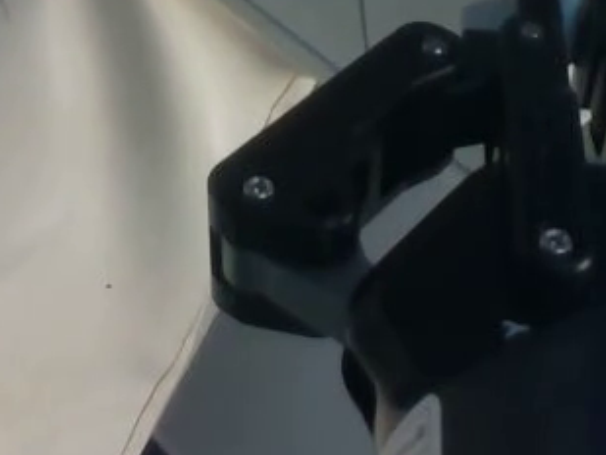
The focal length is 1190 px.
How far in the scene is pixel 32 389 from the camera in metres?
0.724

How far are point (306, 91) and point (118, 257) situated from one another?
0.147 meters

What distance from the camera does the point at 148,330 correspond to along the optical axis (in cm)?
76.5

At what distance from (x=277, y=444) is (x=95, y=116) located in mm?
1040

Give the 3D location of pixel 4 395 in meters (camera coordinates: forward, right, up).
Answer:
(0.709, -0.169, -0.095)

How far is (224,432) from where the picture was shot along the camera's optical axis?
163.8 centimetres

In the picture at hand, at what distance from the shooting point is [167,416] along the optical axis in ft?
5.601

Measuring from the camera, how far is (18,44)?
0.535 m

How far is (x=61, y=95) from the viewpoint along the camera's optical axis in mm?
574

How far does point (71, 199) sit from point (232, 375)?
1011mm

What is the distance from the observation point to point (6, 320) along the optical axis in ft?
2.184

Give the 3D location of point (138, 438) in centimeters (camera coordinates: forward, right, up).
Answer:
(84.8, -11.2, -14.5)

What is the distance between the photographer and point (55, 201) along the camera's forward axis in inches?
24.61

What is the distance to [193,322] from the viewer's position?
2.596 feet

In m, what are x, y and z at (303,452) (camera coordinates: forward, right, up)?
(1.554, 0.001, -0.286)

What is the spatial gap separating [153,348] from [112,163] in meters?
0.188
